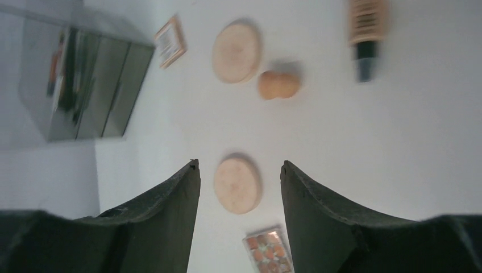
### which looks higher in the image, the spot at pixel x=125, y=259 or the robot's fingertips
The robot's fingertips are higher in the image.

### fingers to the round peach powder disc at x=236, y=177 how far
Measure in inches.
Roughly 9.5 in.

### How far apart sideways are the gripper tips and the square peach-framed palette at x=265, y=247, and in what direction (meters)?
0.035 m to the right, roughly.

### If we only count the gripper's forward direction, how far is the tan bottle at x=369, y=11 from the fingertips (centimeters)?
Looks like 16.7 cm.

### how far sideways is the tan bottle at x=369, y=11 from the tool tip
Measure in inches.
5.0 in to the right or so.

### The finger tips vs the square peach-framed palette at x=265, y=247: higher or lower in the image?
The finger tips are higher in the image.

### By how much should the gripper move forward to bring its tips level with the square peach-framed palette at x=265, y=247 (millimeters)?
22 mm ahead.

